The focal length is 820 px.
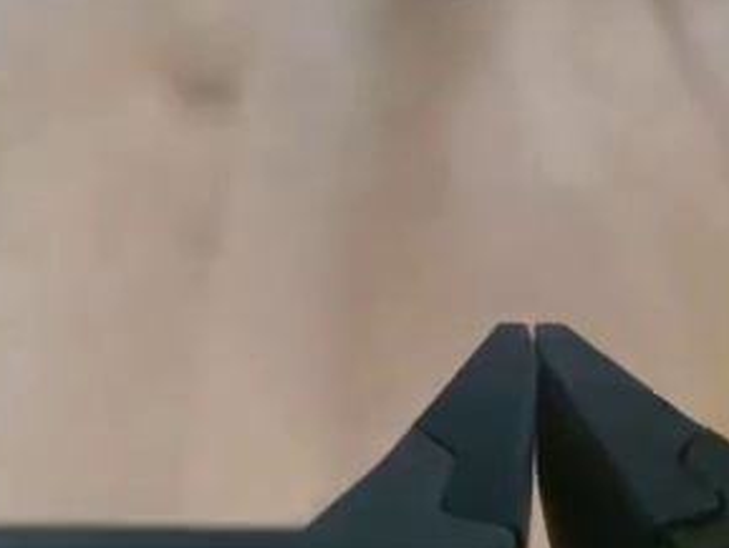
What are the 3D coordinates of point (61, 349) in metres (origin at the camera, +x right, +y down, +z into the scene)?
(-0.104, 0.026, 0.291)

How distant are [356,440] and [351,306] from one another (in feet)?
0.186

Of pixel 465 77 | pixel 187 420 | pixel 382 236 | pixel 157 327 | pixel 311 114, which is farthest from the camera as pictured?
pixel 465 77

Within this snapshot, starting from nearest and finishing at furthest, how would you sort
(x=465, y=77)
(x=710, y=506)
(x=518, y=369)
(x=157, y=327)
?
1. (x=710, y=506)
2. (x=518, y=369)
3. (x=157, y=327)
4. (x=465, y=77)

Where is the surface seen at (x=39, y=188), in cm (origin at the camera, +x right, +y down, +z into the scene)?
(-13.1, -3.5, 34.0)

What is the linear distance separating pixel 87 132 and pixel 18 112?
0.033 m

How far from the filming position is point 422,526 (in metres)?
0.058

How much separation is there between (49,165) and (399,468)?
1.042ft

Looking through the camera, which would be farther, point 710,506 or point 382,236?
point 382,236

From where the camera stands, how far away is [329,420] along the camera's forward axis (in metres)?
0.281

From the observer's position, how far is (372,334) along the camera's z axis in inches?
12.00

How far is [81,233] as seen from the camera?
1.070 ft

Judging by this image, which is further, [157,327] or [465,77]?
[465,77]

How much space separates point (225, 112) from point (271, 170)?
0.143 ft

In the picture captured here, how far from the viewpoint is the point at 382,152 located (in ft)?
1.215

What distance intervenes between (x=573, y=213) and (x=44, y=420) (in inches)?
8.87

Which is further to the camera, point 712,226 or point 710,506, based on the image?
point 712,226

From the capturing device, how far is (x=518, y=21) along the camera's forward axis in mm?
452

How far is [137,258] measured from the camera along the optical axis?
320 millimetres

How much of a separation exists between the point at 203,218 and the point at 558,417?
26.7 centimetres

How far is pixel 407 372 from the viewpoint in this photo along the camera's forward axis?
29.5 cm

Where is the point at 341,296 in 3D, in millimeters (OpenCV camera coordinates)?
(-8, 8, 315)

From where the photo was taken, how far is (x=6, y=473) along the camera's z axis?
26.2cm
